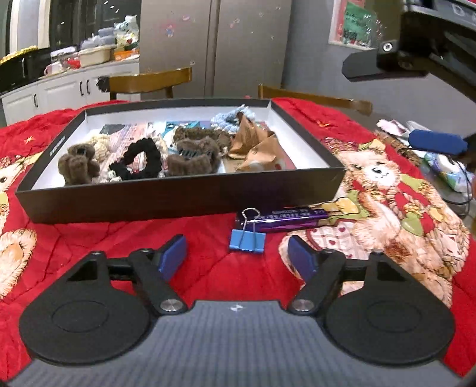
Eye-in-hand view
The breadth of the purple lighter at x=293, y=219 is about 2.0 centimeters.
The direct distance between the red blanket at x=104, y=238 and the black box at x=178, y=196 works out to 7.4 centimeters.
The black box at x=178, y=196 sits 17.0 centimeters from the camera.
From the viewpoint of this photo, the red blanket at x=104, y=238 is 15.7 centimeters away.
